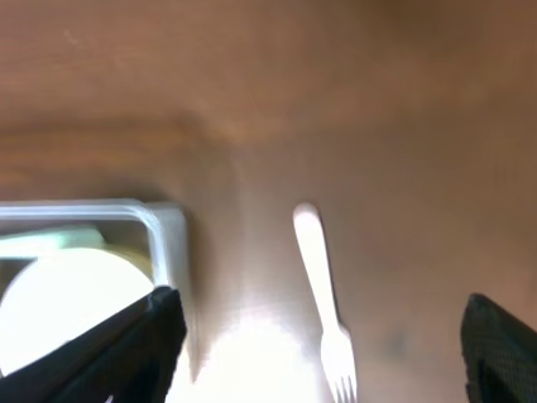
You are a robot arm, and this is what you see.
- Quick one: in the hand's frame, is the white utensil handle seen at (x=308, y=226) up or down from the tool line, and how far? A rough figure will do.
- Go 5 inches down.
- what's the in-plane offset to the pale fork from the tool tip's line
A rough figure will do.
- 1 inch right; 8 inches down.
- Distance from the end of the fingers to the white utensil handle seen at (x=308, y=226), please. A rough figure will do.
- About 10 inches.
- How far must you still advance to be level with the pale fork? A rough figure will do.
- About 7 inches.
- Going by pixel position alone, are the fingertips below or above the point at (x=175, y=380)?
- The fingertips appear above the point at (x=175, y=380) in the frame.
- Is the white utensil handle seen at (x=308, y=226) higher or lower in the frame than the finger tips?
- The white utensil handle seen at (x=308, y=226) is higher in the frame.
